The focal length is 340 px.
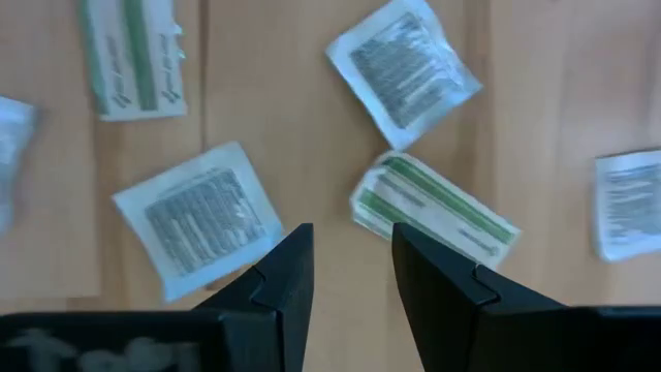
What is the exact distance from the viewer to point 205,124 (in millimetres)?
145

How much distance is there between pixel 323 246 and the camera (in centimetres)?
16.0

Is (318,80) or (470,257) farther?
(470,257)

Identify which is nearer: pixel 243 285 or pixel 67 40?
pixel 243 285

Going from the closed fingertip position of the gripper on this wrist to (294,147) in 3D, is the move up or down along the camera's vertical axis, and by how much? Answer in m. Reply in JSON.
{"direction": "up", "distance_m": 0.035}

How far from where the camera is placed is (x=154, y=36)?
13.7cm

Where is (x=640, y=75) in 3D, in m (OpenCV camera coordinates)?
(0.166, -0.057, 0.178)

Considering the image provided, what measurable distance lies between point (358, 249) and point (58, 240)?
13.1cm

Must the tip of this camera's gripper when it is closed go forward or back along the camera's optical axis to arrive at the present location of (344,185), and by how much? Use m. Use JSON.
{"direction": "forward", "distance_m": 0.049}

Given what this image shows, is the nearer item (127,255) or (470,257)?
(127,255)

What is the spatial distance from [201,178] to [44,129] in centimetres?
6.4

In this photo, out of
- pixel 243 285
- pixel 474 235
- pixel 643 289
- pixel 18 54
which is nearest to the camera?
pixel 243 285

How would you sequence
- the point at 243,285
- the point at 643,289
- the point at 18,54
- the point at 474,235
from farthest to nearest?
1. the point at 643,289
2. the point at 474,235
3. the point at 18,54
4. the point at 243,285

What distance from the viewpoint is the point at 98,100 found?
0.137m

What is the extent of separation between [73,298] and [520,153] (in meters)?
0.220

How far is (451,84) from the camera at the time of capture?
0.160 m

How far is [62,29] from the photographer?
132mm

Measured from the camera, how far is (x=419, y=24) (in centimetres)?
15.5

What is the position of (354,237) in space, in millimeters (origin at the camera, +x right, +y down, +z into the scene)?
(12, 26, 162)

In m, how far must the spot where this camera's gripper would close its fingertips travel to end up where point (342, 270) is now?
0.058

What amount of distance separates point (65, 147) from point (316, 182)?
10.5 centimetres

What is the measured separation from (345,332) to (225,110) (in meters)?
0.120

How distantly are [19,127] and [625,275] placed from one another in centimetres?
30.7

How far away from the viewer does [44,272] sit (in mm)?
141

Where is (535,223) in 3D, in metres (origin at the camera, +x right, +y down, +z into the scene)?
(0.110, 0.022, 0.177)

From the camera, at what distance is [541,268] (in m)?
0.181

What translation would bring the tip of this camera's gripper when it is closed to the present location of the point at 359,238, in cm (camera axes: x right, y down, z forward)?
(0.4, 0.8, 5.3)
